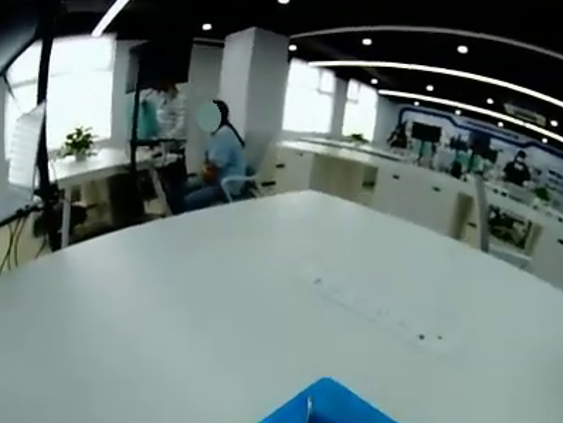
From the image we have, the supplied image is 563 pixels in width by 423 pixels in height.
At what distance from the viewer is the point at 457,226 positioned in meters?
2.390

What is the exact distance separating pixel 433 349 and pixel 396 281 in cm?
19.2

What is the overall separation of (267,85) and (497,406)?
3.962m

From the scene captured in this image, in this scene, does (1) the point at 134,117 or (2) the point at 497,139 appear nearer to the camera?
(1) the point at 134,117

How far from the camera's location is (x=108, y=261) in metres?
0.526

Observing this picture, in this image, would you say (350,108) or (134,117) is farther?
(350,108)

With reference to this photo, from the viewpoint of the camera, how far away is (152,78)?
56.36 inches

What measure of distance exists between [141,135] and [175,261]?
126.6cm

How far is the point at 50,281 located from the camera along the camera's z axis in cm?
44.0

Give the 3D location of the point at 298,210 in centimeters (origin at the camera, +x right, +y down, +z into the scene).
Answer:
(5.1, -0.2, 91.1)

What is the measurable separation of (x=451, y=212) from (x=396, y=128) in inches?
153.46

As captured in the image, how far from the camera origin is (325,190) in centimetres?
327.5

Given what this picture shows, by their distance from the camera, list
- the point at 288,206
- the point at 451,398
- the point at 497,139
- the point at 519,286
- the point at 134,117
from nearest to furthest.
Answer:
1. the point at 451,398
2. the point at 519,286
3. the point at 288,206
4. the point at 134,117
5. the point at 497,139

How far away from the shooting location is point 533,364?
1.007ft

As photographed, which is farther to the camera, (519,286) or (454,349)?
(519,286)

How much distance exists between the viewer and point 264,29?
3318 mm

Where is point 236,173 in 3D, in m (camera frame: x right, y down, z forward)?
(-0.317, -0.270, 2.093)

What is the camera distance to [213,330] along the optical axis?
1.209 feet

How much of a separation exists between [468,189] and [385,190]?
0.748m

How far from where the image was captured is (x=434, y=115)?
5.222 meters

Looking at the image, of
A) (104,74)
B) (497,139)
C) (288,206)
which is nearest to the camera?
(288,206)

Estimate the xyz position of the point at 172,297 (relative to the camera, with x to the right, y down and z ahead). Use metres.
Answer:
(-0.172, 0.126, 0.432)

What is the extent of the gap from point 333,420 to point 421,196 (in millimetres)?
2394
